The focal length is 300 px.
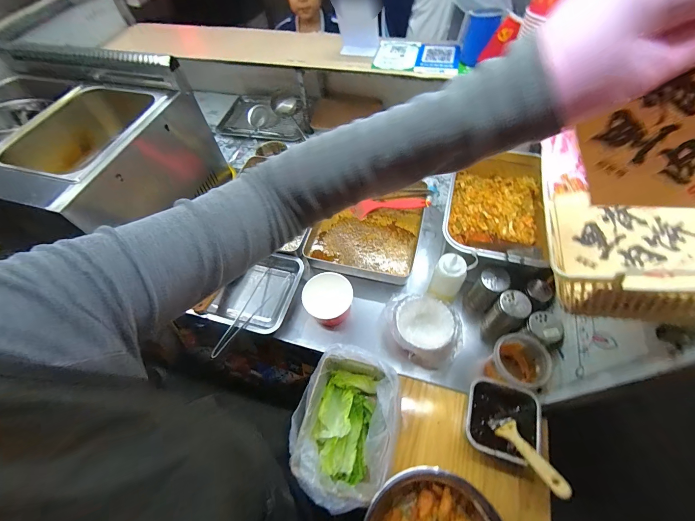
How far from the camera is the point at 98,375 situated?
0.648ft

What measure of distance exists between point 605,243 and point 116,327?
469 mm

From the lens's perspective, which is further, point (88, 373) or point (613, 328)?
point (613, 328)

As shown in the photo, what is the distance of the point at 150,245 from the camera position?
0.228m

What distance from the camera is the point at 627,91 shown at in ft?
0.559

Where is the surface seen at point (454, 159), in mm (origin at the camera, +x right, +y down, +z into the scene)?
(83, -78, 234)

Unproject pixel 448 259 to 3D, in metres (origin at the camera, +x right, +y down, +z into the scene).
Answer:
(0.214, -0.003, 0.640)

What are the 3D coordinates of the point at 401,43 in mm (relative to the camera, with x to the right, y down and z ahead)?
(175, -700, 977)

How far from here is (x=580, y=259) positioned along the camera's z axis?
13.44 inches

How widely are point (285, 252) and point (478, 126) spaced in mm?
653

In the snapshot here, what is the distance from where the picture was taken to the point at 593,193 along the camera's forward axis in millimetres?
272

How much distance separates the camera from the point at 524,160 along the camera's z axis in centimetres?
82.8

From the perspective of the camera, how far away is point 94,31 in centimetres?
114.9

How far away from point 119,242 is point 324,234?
661 millimetres

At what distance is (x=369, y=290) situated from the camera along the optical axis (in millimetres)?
786

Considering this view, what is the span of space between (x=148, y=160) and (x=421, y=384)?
1092 mm

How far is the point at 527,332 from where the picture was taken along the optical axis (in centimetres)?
60.8

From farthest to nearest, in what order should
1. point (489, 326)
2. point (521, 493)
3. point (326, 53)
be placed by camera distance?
point (326, 53) > point (489, 326) > point (521, 493)

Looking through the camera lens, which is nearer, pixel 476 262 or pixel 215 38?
pixel 476 262

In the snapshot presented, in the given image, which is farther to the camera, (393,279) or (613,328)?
(393,279)

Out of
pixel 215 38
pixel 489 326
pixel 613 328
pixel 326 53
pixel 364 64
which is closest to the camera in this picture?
pixel 613 328

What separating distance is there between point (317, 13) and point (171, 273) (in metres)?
1.425

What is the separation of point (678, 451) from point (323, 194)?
2.103 m
